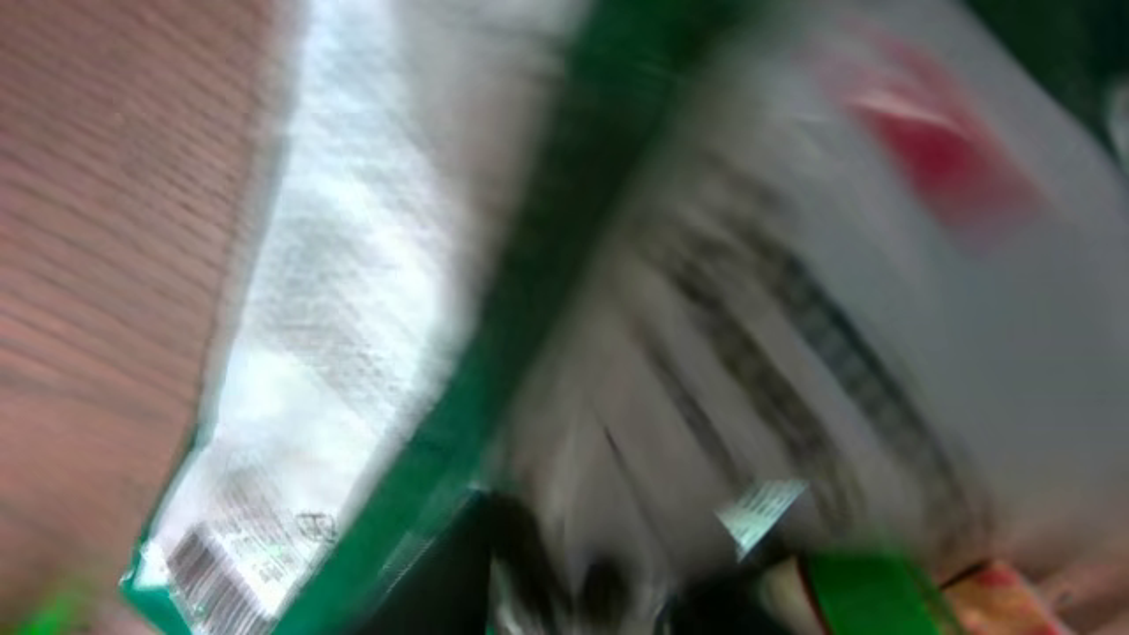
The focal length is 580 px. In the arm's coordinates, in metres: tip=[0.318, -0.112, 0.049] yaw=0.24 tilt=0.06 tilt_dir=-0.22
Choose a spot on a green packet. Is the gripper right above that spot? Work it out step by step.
Green packet: pixel (323, 478)
Going straight down, the gripper lands at: (553, 341)
Gap right in the picture ≈ -0.067 m
Gap up in the picture ≈ -0.046 m
Picture right, in the arm's axes = (cos(yaw), sin(yaw)) = (cos(0.24), sin(0.24)) = (0.971, 0.238)
Picture up, in the arm's axes = (-sin(yaw), cos(yaw)) = (-0.238, 0.971)
Move = gap right × picture right + gap up × picture up = -0.067 × (0.971, 0.238) + (-0.046) × (-0.238, 0.971) = (-0.054, -0.061) m
Target = tip + move = (0.318, -0.112) + (-0.054, -0.061) = (0.264, -0.173) m
Distance to move = √((-0.054)² + (-0.061)²) = 0.081 m
Lined up (within 0.02 m)? 0.081 ≥ 0.02, so no
